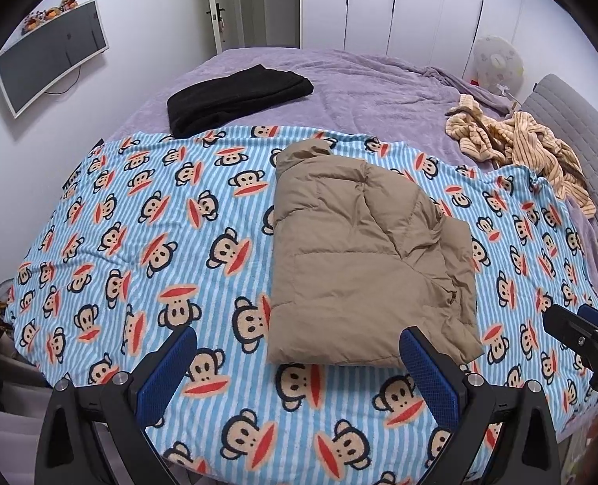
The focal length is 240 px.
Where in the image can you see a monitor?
(50, 56)

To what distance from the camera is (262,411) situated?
257 mm

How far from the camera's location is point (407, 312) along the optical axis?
0.768ft

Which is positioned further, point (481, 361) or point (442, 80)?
point (442, 80)

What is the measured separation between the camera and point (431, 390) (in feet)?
0.238

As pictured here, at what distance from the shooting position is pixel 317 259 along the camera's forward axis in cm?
27.8

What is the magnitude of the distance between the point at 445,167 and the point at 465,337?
49.8 centimetres

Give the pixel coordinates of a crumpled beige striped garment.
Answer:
[522,146]

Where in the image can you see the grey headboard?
(569, 119)

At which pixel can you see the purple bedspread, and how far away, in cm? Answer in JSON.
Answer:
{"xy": [373, 87], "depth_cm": 79.6}

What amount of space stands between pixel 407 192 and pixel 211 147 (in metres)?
0.465

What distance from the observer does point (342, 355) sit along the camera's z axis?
0.731ft

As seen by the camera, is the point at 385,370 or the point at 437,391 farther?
the point at 385,370

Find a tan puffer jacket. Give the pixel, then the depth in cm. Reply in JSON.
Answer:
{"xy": [357, 256], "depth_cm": 27.7}

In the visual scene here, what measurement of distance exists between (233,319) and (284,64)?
1142 mm

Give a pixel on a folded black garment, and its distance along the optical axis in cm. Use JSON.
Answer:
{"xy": [235, 95], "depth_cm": 60.9}

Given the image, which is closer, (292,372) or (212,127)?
(292,372)

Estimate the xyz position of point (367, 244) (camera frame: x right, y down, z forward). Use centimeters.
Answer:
(8.3, 0.2, 28.5)

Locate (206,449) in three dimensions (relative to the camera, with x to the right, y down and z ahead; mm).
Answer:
(-118, 261, 205)

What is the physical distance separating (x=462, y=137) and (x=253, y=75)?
746 millimetres

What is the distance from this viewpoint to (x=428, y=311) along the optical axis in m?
0.242

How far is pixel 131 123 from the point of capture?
0.632 metres

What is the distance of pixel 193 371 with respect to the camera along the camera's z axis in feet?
0.943
